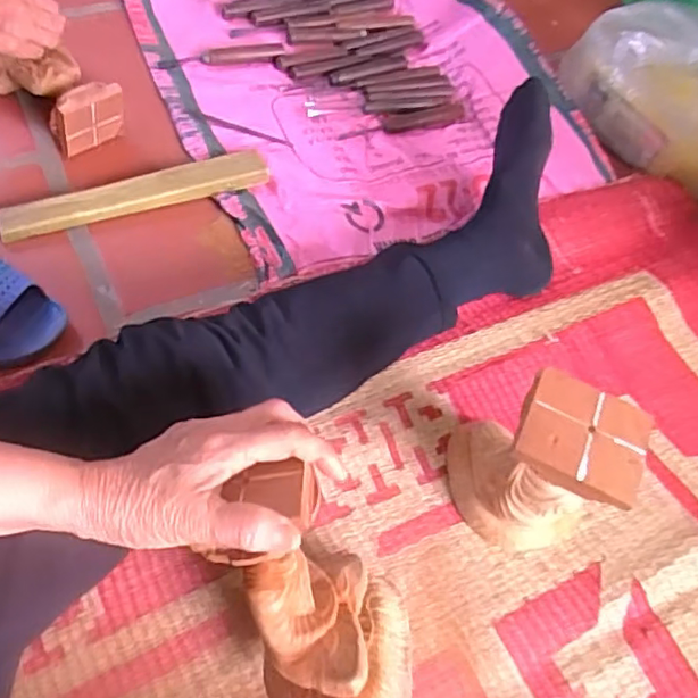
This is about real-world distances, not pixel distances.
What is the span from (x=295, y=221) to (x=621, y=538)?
1.376ft

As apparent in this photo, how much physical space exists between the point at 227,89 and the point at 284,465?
57.4 centimetres

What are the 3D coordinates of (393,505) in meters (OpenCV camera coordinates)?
(0.035, 0.128, 0.594)

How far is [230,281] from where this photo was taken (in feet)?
2.242

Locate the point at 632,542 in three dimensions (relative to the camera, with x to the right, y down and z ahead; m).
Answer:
(0.232, 0.158, 0.611)

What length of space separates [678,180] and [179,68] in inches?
24.02

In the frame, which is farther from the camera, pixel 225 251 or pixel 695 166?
pixel 695 166

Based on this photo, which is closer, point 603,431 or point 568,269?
point 603,431

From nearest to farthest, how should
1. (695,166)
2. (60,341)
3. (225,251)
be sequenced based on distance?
(60,341) < (225,251) < (695,166)

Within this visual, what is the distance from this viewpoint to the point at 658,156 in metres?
0.829

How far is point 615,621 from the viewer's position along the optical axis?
57.4 centimetres

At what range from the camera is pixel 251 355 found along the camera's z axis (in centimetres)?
52.6

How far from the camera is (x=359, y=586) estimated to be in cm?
49.3

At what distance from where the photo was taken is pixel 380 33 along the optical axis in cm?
92.0

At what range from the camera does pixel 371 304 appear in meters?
0.610

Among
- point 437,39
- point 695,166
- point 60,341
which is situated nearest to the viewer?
point 60,341

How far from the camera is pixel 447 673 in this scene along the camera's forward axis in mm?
533

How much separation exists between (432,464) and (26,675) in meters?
0.347

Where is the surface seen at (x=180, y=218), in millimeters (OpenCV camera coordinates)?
(-177, -137, 705)

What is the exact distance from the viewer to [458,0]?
3.144 feet

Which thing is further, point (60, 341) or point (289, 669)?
point (60, 341)

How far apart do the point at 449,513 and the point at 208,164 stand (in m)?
0.425

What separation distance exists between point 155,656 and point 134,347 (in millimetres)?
221
